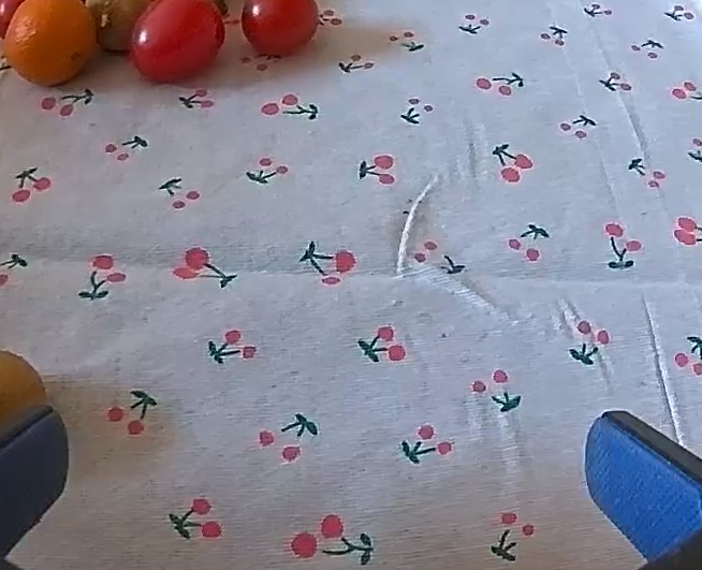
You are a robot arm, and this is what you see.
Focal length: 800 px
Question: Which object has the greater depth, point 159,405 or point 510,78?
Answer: point 510,78

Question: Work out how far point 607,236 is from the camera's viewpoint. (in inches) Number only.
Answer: 9.8

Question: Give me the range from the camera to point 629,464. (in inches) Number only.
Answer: 4.6

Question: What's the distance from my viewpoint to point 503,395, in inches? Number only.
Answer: 8.5

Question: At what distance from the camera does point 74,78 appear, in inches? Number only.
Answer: 11.0

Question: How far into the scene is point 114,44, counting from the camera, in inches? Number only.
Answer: 11.1

